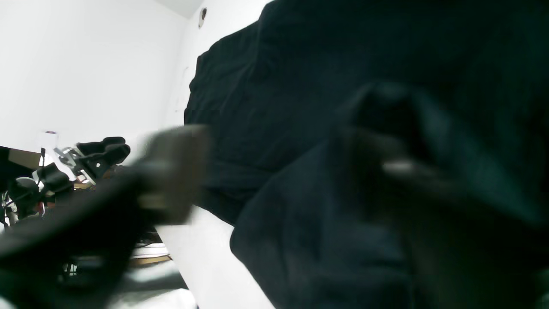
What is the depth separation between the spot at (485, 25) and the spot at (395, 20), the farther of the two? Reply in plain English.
Something like 53 mm.
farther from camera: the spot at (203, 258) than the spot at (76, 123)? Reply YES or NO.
NO.
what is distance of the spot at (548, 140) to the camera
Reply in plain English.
120 mm, roughly.
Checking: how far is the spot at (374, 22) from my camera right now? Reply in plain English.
The depth is 223 mm.
